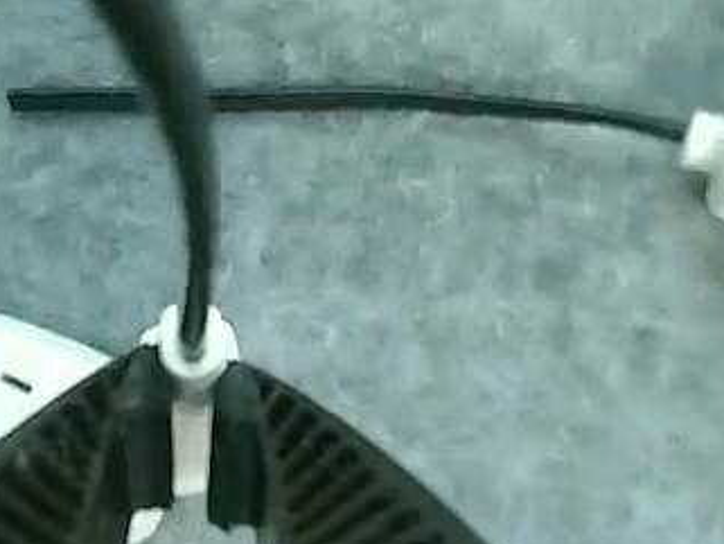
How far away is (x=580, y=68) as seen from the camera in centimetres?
19.7

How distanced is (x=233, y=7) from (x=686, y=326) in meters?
0.10

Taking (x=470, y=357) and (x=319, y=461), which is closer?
(x=319, y=461)

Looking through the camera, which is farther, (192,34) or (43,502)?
(192,34)

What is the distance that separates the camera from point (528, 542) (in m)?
0.19

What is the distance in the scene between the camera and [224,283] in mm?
198

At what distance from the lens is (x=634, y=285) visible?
19.4 cm

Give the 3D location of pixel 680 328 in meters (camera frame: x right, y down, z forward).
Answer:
(0.058, 0.010, 0.194)

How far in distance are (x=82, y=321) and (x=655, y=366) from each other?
0.358 feet

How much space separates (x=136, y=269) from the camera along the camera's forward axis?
199 millimetres

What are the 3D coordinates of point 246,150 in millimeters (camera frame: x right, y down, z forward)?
(-23, -24, 199)

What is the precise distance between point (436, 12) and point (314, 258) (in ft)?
0.18

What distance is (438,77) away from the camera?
0.648 feet

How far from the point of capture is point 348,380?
0.20 metres

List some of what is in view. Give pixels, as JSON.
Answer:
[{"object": "white two-prong plug", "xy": [188, 434]}]

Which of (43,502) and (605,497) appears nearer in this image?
(43,502)

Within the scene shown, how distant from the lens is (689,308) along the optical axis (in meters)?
0.19

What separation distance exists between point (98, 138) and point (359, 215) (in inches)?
2.17
